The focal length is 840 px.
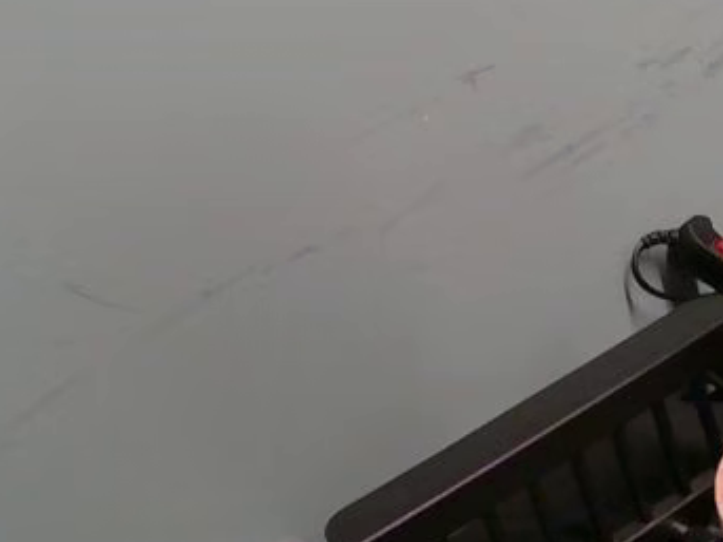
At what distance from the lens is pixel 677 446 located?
426mm

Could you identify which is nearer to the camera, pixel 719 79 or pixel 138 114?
pixel 138 114

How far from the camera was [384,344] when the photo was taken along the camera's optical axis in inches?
18.10

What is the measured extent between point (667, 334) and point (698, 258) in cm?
8.0

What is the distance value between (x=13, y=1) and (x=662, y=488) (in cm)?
38.6

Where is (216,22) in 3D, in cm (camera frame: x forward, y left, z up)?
(39.3, 6.9, 11.8)

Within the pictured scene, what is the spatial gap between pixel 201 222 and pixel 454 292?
0.148 metres

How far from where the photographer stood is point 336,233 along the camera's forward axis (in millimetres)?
437

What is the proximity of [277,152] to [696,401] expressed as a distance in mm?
249

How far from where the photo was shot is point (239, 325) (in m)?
0.429

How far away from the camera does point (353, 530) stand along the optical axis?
38.9 cm

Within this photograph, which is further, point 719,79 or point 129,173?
point 719,79

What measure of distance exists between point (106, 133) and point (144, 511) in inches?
7.64

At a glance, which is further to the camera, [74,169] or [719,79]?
[719,79]

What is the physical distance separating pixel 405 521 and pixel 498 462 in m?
0.052

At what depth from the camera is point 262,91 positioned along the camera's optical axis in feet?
1.342

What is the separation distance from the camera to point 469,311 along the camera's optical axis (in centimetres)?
47.9

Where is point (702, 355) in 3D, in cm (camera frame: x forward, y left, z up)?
(42.2, -17.2, -4.2)

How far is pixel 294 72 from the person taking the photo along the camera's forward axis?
0.412 meters

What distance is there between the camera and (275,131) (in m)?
0.415

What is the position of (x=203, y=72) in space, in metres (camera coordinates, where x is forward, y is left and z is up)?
(0.397, 0.075, 0.095)
